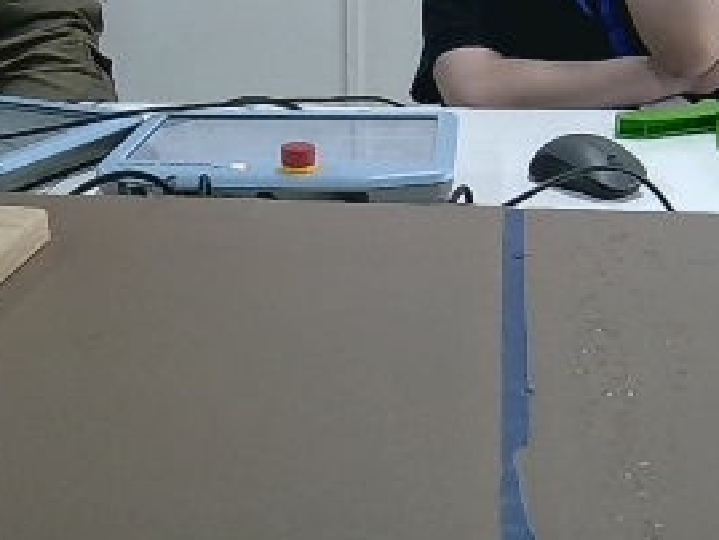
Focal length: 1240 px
In the real scene, the point at (517, 284) and the point at (12, 362) are separated by 0.23 meters, point to point.
The distance between the lens and the point at (479, 471) is 0.41 meters.
From the viewpoint of this photo, the point at (538, 514) is 0.38 meters away.
Between the point at (9, 370) and the point at (517, 284), the greater distance from the camera belongs to the point at (517, 284).
As far as I can tell, the point at (22, 405) is 0.45 meters from the camera.
The point at (12, 362) has a depth from the camera of 0.48 meters.
